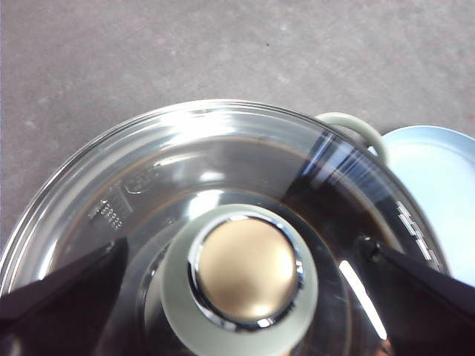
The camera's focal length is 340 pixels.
| end effector to the lid @ (312, 193) axial | 11 cm |
| the lid @ (312, 193) offset from gripper (L/R) | 5 cm to the right |
